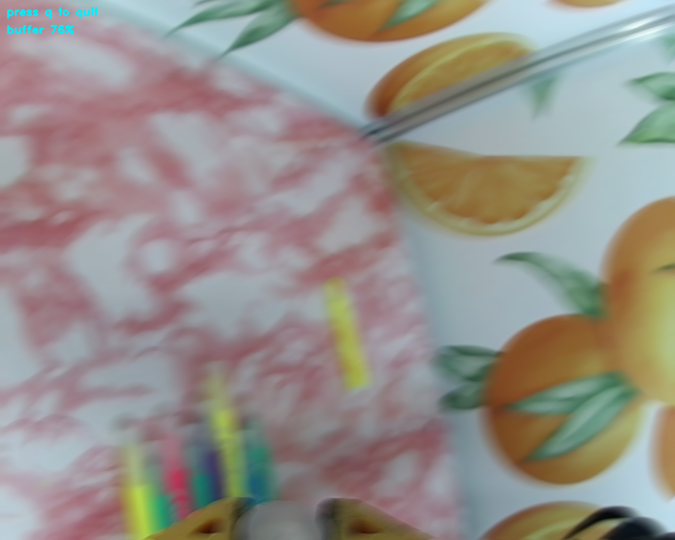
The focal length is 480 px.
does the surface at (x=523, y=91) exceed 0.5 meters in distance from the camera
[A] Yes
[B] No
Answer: A
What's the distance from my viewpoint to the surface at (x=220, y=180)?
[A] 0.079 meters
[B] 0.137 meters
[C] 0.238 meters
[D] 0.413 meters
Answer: D
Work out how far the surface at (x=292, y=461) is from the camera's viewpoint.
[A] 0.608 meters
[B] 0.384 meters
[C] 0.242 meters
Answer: B
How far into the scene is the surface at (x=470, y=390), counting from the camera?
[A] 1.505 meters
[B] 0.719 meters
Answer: B
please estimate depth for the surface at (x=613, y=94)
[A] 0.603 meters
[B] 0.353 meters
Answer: A
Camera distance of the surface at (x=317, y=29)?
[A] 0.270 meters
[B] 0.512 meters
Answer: B
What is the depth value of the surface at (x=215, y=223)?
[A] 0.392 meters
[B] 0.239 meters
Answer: A
